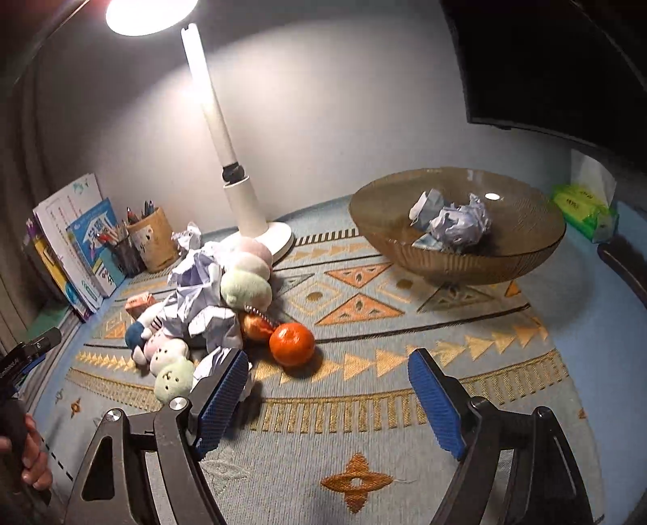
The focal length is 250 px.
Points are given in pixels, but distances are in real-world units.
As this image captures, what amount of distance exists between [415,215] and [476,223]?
0.297 feet

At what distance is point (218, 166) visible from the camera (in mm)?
406

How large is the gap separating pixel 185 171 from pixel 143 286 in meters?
0.26

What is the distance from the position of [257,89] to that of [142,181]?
1.082ft

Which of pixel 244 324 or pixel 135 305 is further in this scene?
pixel 135 305

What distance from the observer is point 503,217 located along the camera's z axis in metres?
0.28

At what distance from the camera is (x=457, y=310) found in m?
0.22

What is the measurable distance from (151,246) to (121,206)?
0.20 meters

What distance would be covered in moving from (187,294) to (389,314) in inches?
8.04

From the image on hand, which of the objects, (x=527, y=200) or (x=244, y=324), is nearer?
(x=244, y=324)

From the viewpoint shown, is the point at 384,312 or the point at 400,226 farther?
the point at 400,226

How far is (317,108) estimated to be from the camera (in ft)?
1.11

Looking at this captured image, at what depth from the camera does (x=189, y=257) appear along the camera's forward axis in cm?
24.1

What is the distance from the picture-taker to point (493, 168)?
36.3cm

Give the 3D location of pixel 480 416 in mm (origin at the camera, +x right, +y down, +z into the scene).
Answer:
(49, 42, 61)

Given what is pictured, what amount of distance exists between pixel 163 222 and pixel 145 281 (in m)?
0.14

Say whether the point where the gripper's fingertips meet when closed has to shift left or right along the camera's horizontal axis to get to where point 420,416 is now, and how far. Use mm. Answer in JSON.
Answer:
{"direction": "right", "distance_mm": 65}

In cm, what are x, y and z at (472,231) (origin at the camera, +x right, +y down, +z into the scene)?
(16.8, -6.3, 24.7)

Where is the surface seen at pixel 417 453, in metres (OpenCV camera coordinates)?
(0.060, 0.111, 0.130)

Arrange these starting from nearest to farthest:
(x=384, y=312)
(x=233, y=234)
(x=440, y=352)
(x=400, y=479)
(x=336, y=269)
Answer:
1. (x=400, y=479)
2. (x=440, y=352)
3. (x=384, y=312)
4. (x=336, y=269)
5. (x=233, y=234)

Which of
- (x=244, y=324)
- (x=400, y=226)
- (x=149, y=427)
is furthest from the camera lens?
(x=400, y=226)

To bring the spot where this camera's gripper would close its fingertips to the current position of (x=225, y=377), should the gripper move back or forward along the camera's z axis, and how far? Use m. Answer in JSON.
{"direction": "back", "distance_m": 0.041}

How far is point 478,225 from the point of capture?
0.25 meters

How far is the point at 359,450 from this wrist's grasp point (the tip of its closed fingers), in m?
0.08

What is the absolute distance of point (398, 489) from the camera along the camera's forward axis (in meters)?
0.11

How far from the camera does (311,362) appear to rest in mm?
211

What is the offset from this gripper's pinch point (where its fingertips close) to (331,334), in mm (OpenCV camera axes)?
(3, 9, 103)
